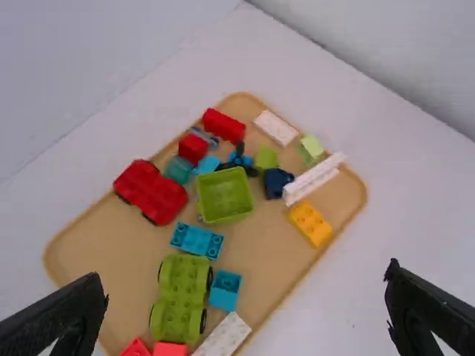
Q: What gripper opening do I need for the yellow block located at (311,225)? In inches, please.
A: 1.4 inches.
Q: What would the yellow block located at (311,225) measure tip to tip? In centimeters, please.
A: 6.0 centimeters.
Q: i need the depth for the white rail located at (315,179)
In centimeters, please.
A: 37.9 centimeters.
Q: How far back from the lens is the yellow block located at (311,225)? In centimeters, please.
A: 37.3 centimeters.
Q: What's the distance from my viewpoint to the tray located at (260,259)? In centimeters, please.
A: 37.3 centimeters.
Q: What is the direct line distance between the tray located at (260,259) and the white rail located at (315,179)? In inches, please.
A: 5.0 inches.
